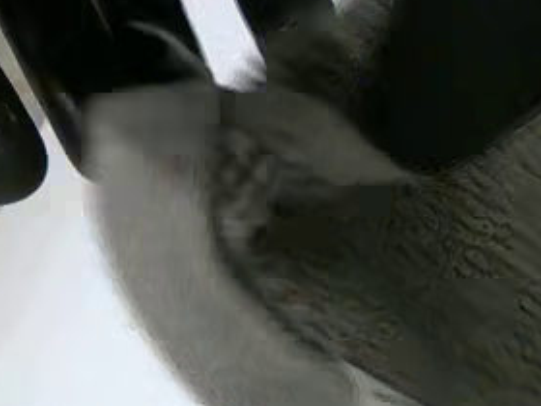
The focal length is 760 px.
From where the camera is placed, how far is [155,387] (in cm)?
28.7

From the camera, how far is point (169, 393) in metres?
0.278

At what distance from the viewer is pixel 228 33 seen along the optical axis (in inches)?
14.50

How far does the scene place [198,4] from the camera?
0.417 meters

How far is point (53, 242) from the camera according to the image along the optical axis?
442 millimetres

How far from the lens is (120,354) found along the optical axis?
320mm

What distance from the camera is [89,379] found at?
1.091 ft

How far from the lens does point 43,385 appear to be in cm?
37.0

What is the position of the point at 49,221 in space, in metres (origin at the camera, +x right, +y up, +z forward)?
(-0.138, -0.012, 0.464)

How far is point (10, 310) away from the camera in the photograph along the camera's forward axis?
45.3 cm
